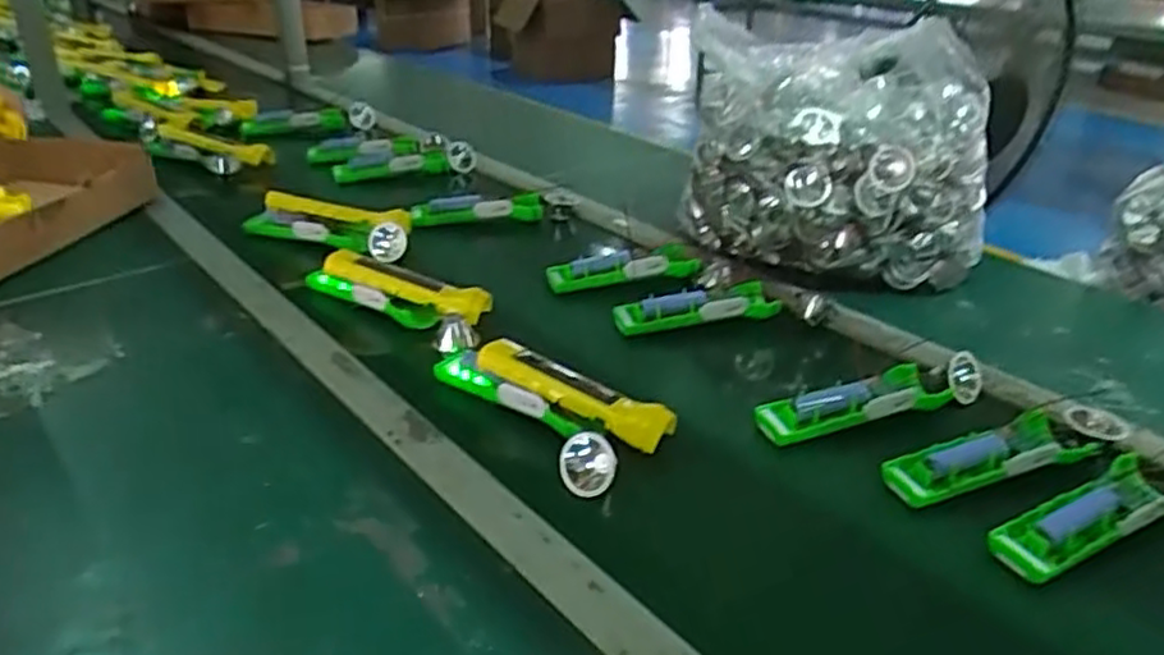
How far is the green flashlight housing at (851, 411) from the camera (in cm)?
66.9
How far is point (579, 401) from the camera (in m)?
0.63
